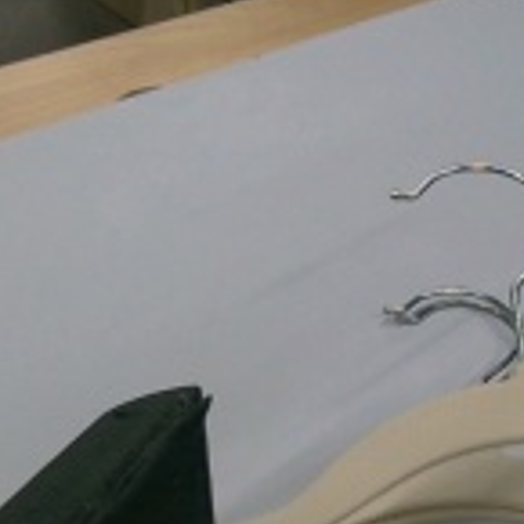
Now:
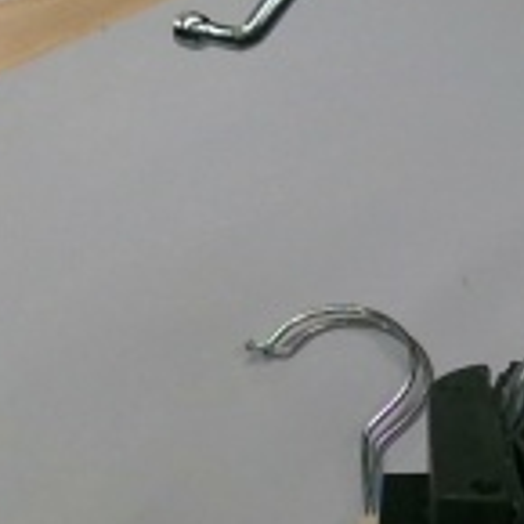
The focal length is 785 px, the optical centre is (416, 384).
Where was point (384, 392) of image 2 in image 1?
[491, 358]
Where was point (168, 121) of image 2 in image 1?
[311, 135]
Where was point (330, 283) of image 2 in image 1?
[447, 274]
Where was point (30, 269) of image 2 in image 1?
[205, 236]
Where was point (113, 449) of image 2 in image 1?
[278, 376]
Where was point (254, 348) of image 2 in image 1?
[391, 312]
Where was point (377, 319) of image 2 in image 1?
[486, 304]
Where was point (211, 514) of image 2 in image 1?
[357, 431]
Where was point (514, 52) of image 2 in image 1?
out of view
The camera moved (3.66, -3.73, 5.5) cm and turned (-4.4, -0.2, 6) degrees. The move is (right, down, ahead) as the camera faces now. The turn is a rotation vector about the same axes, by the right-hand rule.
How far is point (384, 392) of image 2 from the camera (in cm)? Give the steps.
Match in image 1: (491, 358)
Lens distortion: small
Corrected for the turn = (491, 358) rotated by (4.4, 0.2, -6) degrees = (488, 290)
Parallax in x = 488 - 384 = 104 px
Pixels from centre = 488 - 416 = 72 px
Depth = (focal length × move right - pixels from centre × move ahead) / parallax = (785 × 3.66 - 72 × 5.5) / 104 = (2873.1 - 396) / 104 = 2477.1 / 104 = 23.8 cm
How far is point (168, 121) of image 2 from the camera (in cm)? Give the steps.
Match in image 1: (311, 135)
Lens distortion: small
Corrected for the turn = (311, 135) rotated by (4.4, 0.2, -6) degrees = (282, 80)
Parallax in x = 282 - 168 = 114 px
Pixels from centre = 282 - 416 = -134 px
Depth = (focal length × move right - pixels from centre × move ahead) / parallax = (785 × 3.66 - (-134) × 5.5) / 114 = (2873.1 - (-737)) / 114 = 3610.1 / 114 = 31.7 cm
